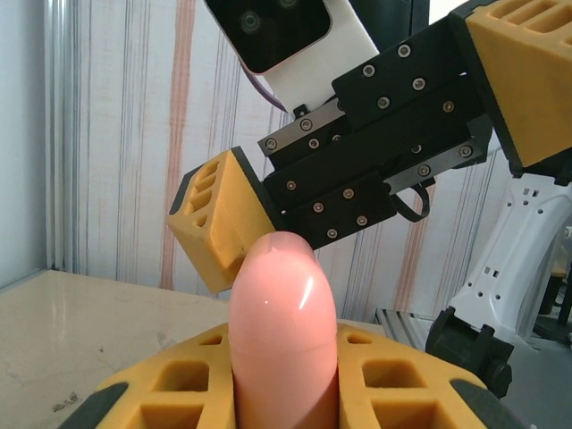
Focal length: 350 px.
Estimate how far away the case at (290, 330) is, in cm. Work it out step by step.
Real size ≈ 2.0 cm
Endpoints: (228, 332), (336, 329)
Apparent size = sqrt((336 - 228)^2 + (332 - 329)^2) = 108 px
Distance = focal length * real size / apparent size = 350 * 2.0 / 108 = 6.5 cm
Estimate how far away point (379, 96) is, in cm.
15.2
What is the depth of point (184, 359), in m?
0.070
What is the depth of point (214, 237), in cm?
10.5
